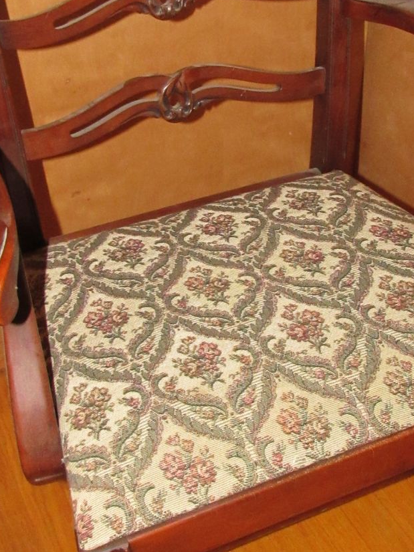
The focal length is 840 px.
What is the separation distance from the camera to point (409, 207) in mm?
1496

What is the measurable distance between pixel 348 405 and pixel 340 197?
0.38m

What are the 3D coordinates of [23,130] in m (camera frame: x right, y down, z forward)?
(-0.24, -0.19, 1.07)

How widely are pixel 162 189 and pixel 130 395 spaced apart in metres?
0.68

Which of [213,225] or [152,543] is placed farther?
[213,225]

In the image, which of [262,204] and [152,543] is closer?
[152,543]

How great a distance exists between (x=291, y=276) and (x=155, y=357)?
21 cm

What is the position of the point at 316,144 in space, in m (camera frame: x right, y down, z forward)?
(0.16, -0.20, 1.24)

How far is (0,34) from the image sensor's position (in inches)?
39.7

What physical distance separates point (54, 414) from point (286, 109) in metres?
0.82

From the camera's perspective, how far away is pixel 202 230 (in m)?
1.11

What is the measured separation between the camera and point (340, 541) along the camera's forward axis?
51.7 inches

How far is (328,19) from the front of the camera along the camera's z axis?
1141mm

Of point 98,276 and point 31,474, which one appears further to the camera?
point 98,276

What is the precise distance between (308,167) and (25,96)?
508 mm

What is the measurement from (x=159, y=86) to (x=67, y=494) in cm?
68

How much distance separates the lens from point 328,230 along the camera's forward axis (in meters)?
1.10

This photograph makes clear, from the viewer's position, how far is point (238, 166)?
153 cm

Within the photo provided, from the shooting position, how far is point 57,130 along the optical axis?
3.56 feet

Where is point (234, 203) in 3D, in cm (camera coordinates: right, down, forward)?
(4, -10, 117)

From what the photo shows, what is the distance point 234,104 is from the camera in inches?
57.4

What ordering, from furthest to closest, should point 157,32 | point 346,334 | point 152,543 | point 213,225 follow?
point 157,32, point 213,225, point 346,334, point 152,543

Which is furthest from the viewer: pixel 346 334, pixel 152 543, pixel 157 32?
pixel 157 32
